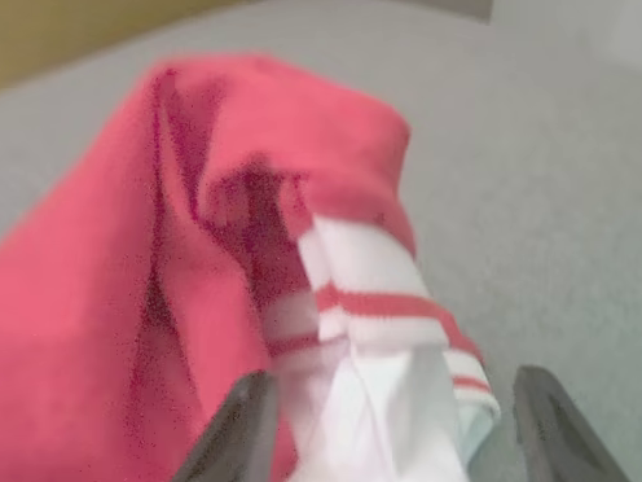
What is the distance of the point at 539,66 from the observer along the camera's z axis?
48.3 centimetres

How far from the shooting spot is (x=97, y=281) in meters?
0.132

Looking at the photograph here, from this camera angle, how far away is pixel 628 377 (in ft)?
0.740

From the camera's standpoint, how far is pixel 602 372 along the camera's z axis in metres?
0.226

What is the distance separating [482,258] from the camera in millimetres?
273

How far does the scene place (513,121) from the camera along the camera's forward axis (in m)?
0.400

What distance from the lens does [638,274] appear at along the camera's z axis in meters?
0.279

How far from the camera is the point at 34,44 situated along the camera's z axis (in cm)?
51.9
